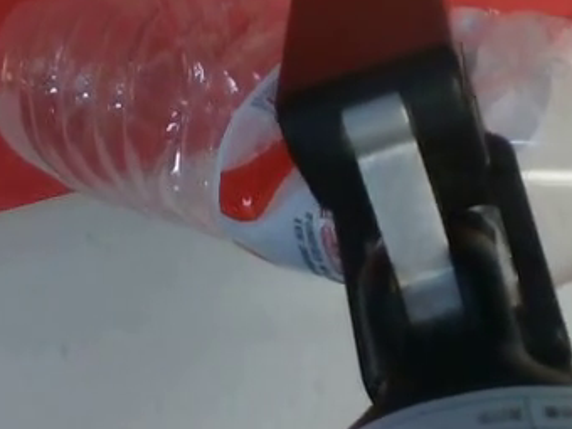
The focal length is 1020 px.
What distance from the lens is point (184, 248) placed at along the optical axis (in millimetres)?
479

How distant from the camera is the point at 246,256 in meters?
0.487

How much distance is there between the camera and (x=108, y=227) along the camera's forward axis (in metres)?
0.467

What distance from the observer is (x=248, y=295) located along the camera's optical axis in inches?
19.73

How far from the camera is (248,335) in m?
0.516

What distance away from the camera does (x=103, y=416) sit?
1.752 ft

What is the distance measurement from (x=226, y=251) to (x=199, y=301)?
33mm

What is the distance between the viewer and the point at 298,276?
1.634 feet

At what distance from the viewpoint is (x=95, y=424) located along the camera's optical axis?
0.536 m

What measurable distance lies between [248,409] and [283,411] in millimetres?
20

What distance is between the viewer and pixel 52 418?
53.0cm

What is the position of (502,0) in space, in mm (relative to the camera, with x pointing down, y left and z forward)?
(-88, -89, 425)

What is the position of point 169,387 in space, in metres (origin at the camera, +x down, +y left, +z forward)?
(0.090, 0.061, 0.529)

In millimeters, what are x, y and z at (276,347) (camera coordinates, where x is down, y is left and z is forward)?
(68, 5, 523)
